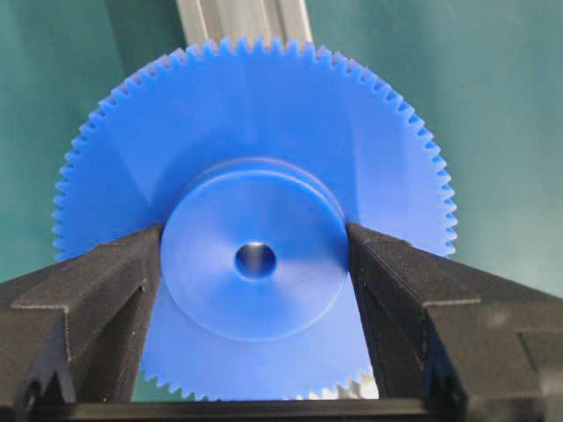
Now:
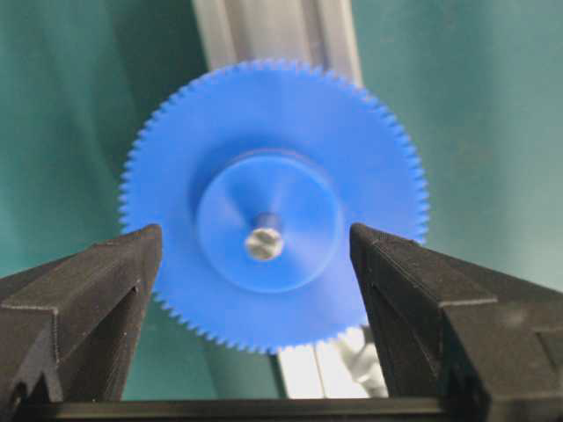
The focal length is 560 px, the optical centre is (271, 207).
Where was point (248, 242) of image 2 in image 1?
moved
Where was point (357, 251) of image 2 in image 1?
on the gripper
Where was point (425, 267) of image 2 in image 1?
on the gripper
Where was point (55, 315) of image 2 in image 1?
on the gripper
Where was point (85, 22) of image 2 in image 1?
[96, 39]
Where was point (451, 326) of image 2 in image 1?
on the gripper
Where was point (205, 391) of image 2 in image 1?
hidden
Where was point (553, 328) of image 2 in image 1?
on the gripper
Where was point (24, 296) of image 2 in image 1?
on the gripper
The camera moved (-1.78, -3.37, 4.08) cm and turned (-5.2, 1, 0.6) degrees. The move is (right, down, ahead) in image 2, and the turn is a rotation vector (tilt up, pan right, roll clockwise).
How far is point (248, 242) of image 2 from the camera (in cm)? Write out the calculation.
Same point in image 1: it moved, so can't triangulate
Depth ~ 19.4 cm
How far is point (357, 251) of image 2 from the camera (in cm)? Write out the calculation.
Same point in image 1: it moves with the camera, so can't triangulate
Depth ~ 15.3 cm
